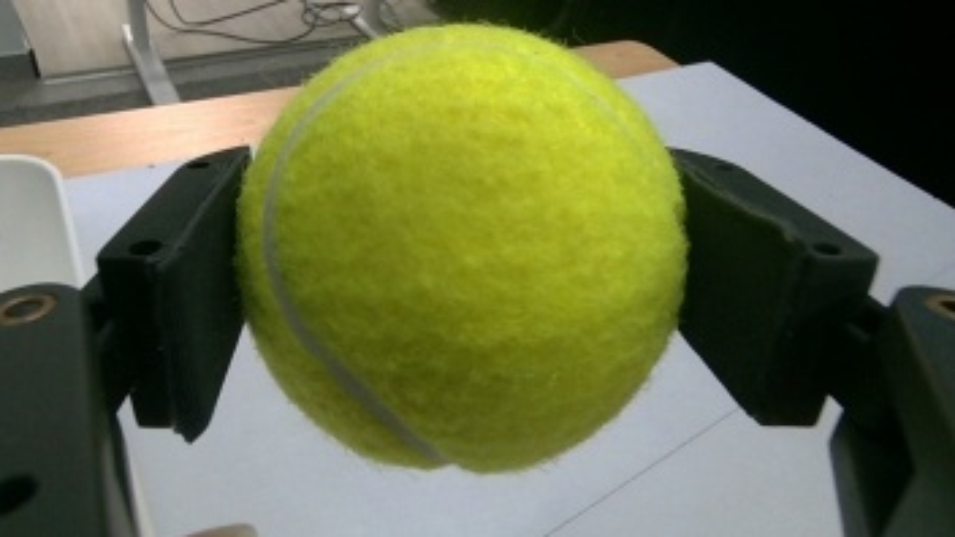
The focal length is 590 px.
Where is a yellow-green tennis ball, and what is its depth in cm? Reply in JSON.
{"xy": [457, 245], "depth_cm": 7.7}
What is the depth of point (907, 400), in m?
0.06
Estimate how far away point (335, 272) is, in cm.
8.1
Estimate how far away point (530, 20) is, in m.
1.81
